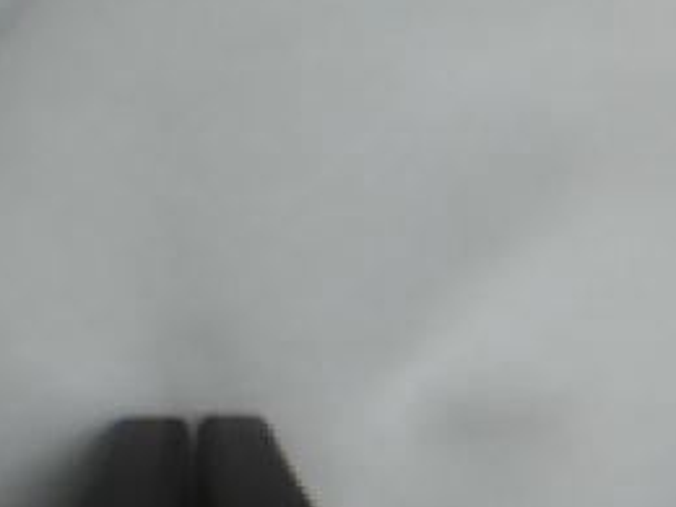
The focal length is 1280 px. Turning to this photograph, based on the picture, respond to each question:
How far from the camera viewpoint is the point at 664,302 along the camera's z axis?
0.15 m

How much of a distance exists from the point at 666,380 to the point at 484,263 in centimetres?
2.6

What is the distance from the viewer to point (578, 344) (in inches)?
5.66

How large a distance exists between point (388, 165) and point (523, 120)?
0.02m

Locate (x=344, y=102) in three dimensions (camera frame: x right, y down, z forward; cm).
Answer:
(0.1, -1.5, 12.9)

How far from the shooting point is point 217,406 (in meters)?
0.12

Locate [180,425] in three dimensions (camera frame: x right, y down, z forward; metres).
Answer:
(-0.014, 0.015, 0.114)

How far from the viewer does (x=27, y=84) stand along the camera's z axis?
0.369 feet

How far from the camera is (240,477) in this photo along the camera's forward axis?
4.07 inches

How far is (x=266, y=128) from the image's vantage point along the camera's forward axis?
0.12 m

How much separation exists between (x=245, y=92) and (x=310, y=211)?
14 mm

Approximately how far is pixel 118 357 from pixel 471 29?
0.05 metres

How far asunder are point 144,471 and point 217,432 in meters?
0.01

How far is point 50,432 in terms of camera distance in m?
0.12

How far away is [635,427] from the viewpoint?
0.479 ft

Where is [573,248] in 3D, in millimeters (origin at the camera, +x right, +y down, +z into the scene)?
(25, -1, 144)

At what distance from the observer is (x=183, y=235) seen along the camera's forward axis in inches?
4.77
